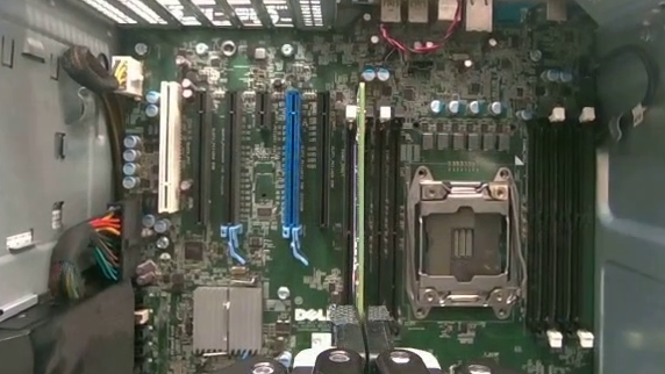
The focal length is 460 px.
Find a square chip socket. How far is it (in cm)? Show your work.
Location: (463, 259)
Edges: (463, 181), (463, 307)
Span in pixels = 307 - 181 = 126 px
Real span ≈ 8.5 cm
Depth = focal length × real span / span in pixels = 460 × 8.5 / 126 = 31.0 cm
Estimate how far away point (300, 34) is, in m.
0.317
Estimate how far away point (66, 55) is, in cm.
25.2
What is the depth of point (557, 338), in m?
0.296
